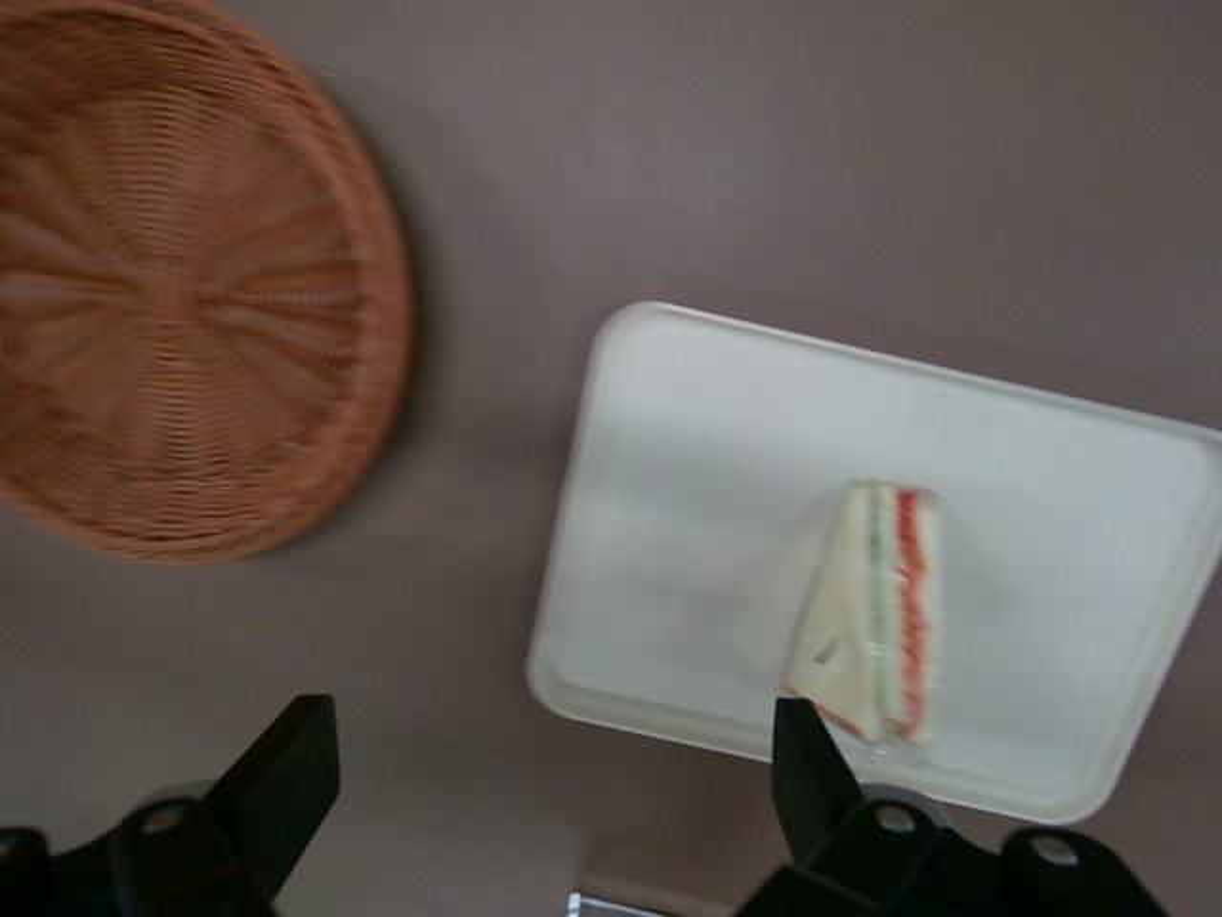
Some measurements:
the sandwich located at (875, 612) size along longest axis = 15 centimeters
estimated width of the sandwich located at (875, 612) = 8 centimeters
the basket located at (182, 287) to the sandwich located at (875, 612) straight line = 44 centimeters
